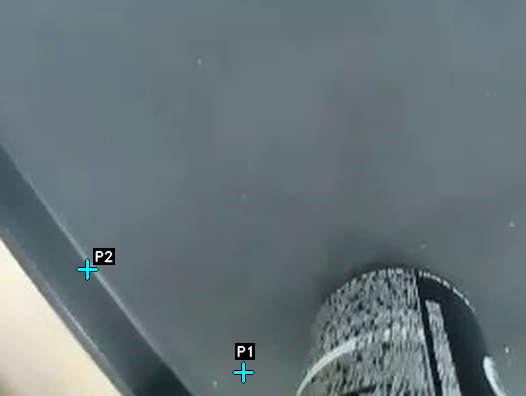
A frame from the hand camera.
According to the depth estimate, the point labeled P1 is 22.5 cm from the camera.
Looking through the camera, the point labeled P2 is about 22.3 cm away.
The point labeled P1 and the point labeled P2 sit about 6.0 cm from each other.
